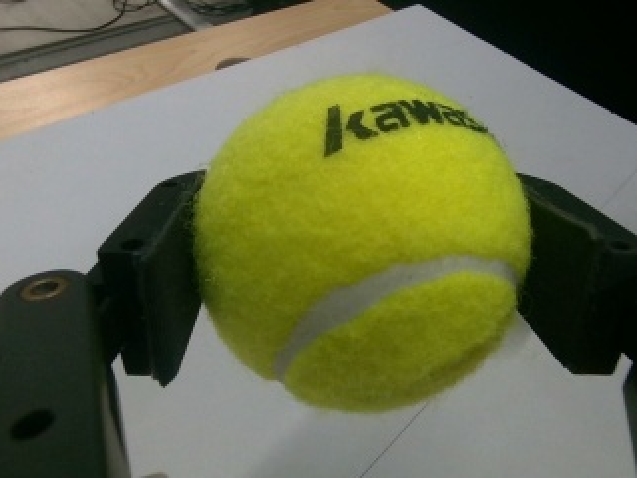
Input: camera to the spot at pixel 556,228 distance pls
(in m)
Output: 0.088 m
Input: What is the distance between the camera and the spot at pixel 160,138 in m?
Output: 0.310 m
Input: What is the true 3D distance from the spot at pixel 610,433 to the spot at pixel 38,255 in m?
Output: 0.316 m
Input: From where the camera stands, is the spot at pixel 255,80 or the spot at pixel 610,433 closer?
Output: The spot at pixel 610,433
Input: What's the depth of the spot at pixel 38,255 in this frame in m?
Output: 0.237 m
